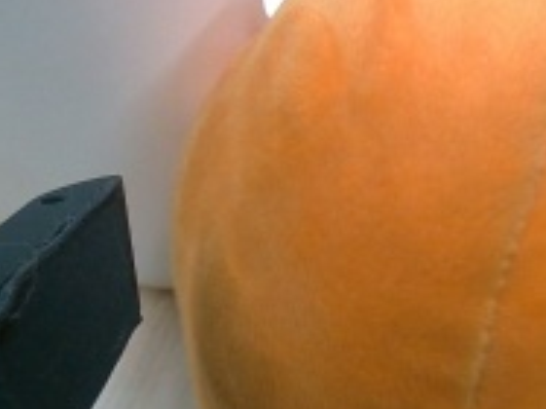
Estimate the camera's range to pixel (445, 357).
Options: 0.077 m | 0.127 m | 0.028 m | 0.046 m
0.077 m
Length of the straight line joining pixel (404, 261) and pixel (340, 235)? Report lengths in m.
0.009 m.
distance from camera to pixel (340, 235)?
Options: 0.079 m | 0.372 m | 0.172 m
0.079 m
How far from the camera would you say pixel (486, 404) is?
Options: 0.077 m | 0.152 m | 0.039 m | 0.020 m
0.077 m
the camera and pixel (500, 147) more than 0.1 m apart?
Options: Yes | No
No
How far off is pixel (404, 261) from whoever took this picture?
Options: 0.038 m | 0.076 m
0.076 m
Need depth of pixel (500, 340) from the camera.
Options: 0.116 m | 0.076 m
0.076 m
